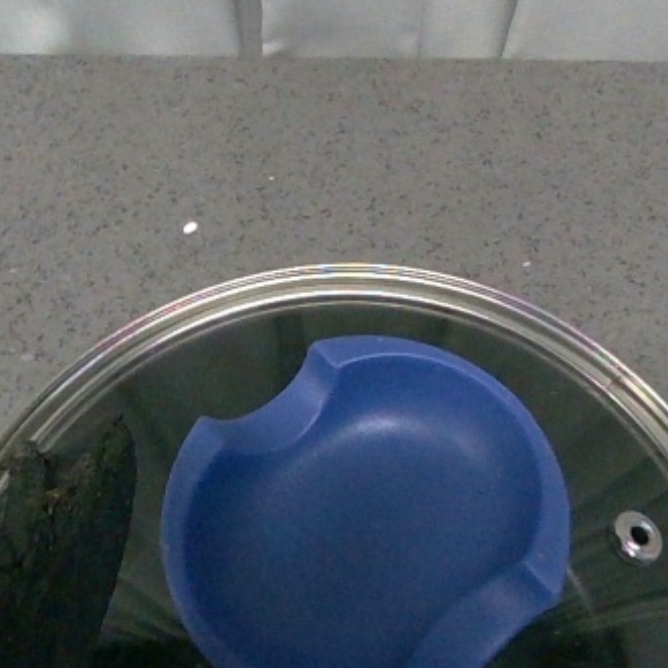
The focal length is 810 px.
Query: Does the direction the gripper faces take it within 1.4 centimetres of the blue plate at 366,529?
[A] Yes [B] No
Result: B
